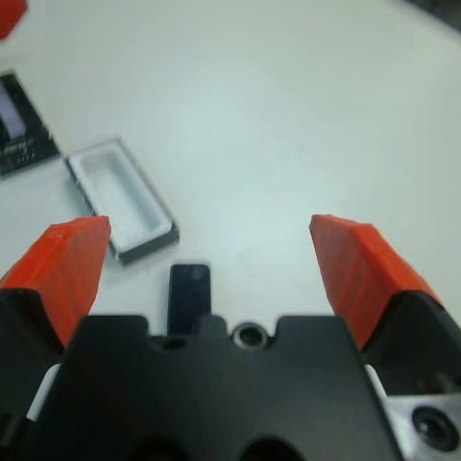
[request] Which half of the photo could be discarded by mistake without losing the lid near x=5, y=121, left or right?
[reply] Right
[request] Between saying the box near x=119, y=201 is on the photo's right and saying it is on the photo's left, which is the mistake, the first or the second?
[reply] The first
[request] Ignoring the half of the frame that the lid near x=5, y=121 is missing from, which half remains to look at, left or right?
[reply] Left
